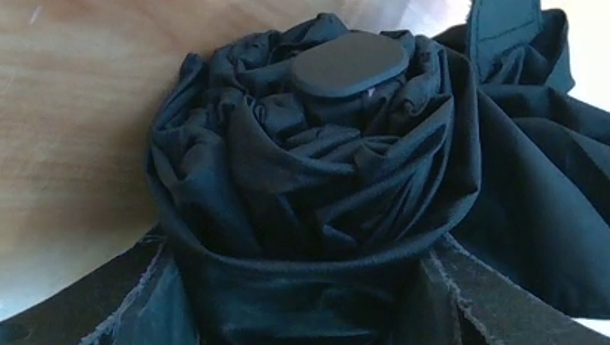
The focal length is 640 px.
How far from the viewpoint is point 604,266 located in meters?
0.152

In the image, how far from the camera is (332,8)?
0.505 feet

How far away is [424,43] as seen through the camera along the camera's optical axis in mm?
125

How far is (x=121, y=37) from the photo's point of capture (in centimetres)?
10.4

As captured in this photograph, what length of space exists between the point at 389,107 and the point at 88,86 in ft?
0.170

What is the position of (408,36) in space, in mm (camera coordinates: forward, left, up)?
(126, -20, 27)

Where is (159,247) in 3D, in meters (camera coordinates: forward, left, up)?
(0.108, 0.024, -0.012)

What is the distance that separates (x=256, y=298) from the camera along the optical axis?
11.3 cm

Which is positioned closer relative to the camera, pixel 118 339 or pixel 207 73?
pixel 118 339

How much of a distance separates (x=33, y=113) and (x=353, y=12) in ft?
0.298

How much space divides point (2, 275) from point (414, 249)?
71 mm

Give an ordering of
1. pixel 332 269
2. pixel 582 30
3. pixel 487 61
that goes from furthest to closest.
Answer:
pixel 582 30 > pixel 487 61 > pixel 332 269

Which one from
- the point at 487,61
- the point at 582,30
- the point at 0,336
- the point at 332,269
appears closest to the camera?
the point at 0,336

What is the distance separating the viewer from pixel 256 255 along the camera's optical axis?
11.4 centimetres

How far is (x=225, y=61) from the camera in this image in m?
0.121

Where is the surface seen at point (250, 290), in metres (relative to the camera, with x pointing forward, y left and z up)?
(0.111, 0.009, -0.020)

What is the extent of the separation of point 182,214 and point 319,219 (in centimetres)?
2.4

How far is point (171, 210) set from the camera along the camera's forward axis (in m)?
0.111

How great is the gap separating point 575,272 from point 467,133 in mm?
53

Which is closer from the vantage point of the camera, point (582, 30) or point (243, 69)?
point (243, 69)

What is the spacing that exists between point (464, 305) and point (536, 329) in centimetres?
1.1

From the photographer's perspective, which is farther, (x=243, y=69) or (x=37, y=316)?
(x=243, y=69)

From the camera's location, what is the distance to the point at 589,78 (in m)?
0.586
